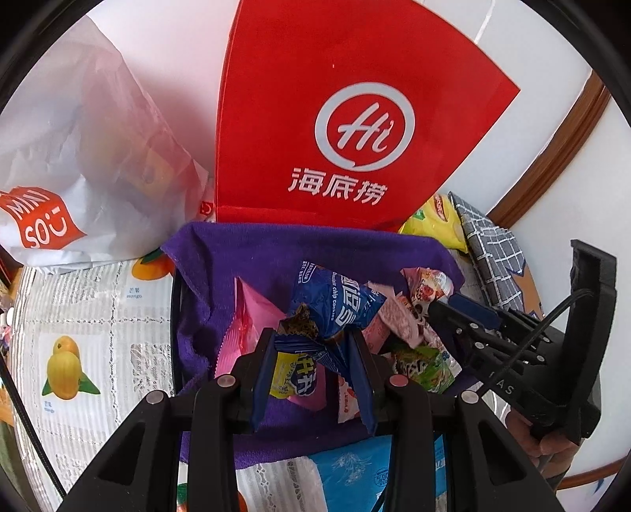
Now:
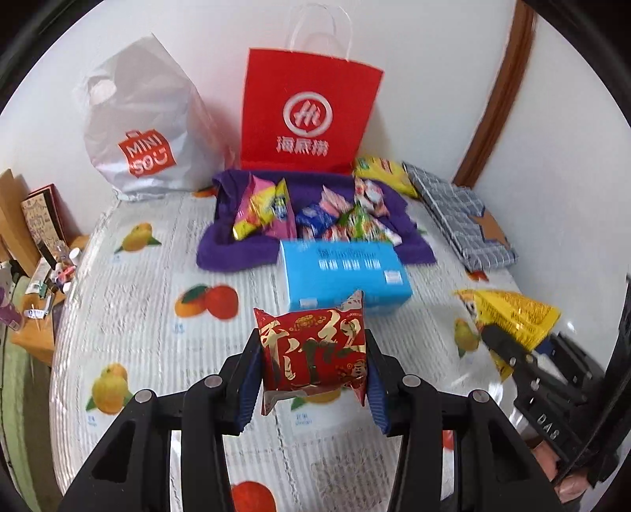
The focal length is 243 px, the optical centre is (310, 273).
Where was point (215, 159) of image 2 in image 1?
[166, 203]
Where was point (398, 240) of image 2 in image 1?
[459, 372]
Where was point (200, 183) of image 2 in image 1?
[143, 250]
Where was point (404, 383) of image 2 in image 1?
on the gripper
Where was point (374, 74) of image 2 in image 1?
[502, 85]
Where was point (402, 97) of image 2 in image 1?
hidden
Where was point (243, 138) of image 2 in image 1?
[223, 166]
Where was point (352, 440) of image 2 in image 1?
out of view
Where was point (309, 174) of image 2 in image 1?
[341, 234]
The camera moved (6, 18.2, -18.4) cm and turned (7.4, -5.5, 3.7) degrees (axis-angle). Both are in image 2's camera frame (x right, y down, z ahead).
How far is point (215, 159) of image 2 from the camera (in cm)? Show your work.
Match in image 1: (166, 203)
Lens distortion: too large to triangulate
Depth by eye ≈ 38.6 cm
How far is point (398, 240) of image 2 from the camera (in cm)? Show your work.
Match in image 1: (459, 372)
Lens distortion: too large to triangulate
Depth by eye ≈ 37.6 cm
